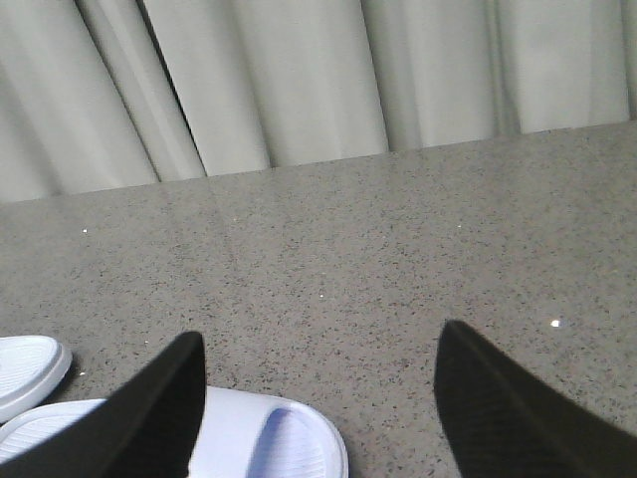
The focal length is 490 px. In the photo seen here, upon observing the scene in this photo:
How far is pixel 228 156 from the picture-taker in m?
0.677

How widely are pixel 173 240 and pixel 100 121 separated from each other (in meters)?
0.240

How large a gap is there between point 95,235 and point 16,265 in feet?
0.301

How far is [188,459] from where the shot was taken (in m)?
0.098

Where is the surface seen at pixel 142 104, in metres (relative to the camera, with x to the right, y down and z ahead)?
(-0.243, -0.168, 0.663)

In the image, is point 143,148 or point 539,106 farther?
point 143,148

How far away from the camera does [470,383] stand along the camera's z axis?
9.3cm

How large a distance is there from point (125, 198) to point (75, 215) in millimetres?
69

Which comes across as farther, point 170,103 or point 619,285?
point 170,103

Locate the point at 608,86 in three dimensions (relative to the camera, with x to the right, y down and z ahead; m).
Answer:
(0.337, -0.167, 0.578)

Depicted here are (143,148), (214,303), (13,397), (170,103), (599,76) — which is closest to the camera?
(13,397)

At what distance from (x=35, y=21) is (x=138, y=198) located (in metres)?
0.251

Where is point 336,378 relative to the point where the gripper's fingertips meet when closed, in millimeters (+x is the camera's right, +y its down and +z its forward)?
(10, 74, 226)

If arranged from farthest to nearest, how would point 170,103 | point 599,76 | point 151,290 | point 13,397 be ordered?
point 170,103 → point 599,76 → point 151,290 → point 13,397

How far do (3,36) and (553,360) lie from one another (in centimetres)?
74.2

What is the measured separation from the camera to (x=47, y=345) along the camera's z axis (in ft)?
1.295

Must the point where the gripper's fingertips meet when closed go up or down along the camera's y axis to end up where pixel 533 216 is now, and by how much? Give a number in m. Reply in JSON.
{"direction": "up", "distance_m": 0.043}

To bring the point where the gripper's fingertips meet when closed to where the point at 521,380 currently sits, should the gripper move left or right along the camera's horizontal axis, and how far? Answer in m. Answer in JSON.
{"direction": "right", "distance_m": 0.034}

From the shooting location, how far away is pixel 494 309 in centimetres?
37.0

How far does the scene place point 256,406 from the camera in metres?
0.290

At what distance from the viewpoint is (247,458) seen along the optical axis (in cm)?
26.1

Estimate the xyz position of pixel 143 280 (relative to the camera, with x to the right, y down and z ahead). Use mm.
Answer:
(-182, 53, 500)

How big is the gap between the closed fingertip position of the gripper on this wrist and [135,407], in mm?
48

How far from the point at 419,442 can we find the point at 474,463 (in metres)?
0.215

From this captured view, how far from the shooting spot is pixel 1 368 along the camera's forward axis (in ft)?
1.266

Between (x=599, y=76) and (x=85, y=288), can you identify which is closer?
(x=85, y=288)

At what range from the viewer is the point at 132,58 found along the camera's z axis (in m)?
0.615
